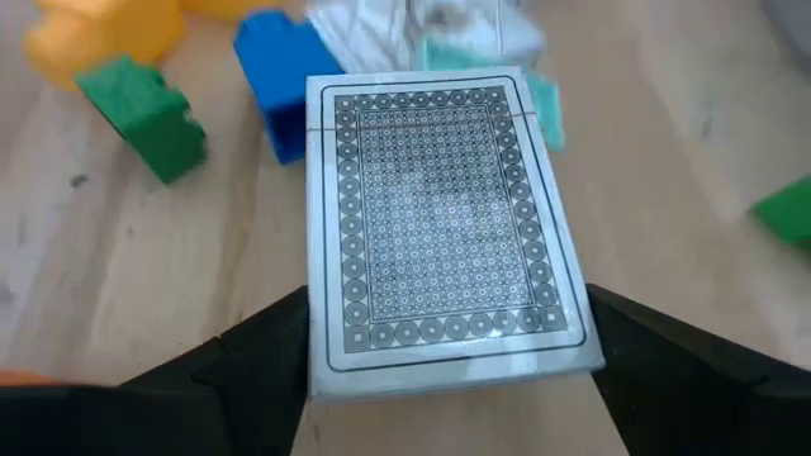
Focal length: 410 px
how far ahead along the gripper direction is the green brick near (145,108)
Give it in cm. Number only. -> 4.4
On which side, left or right, of the fingers is the green brick near (145,108)? -> left
As the gripper's camera sees it, which way, up or down, to aim at the green brick near (145,108)? -> up
